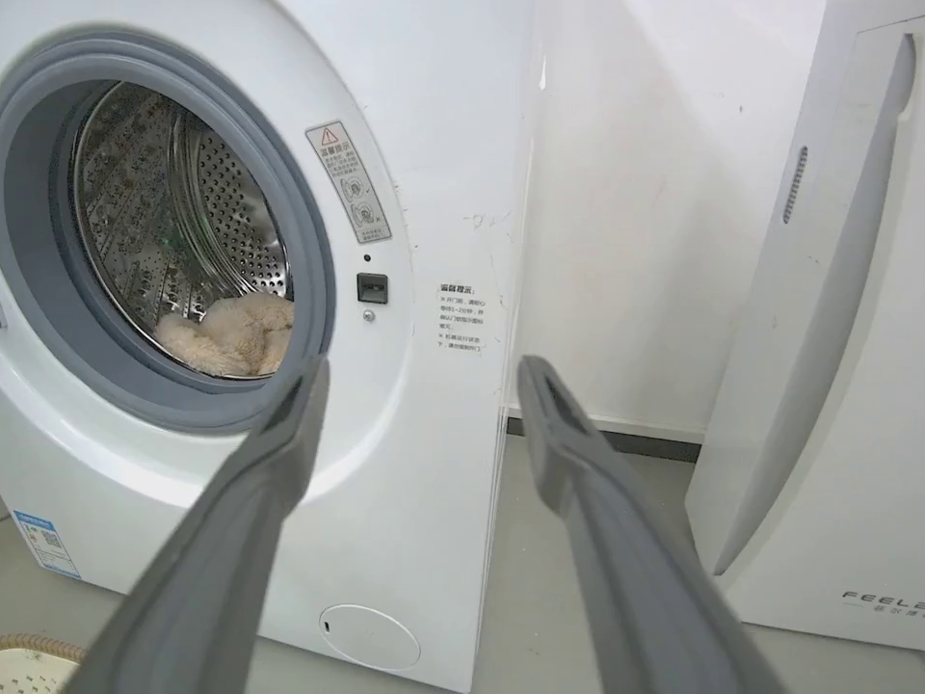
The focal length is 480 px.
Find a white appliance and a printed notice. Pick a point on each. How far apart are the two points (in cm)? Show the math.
White appliance: pixel (860, 497), depth ≈ 46.4 cm
Printed notice: pixel (462, 306), depth ≈ 31.6 cm
Difference across the image ≈ 45.8 cm
Depth difference = 46.4 - 31.6 = 14.8 cm
Total distance = √(difference across the image² + depth difference²) = √(45.8² + 14.8²) = 48.1 cm
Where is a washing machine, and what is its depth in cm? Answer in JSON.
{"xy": [97, 165], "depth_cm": 49.5}
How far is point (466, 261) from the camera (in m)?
0.30
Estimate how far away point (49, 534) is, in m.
0.60
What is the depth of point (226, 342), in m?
0.56
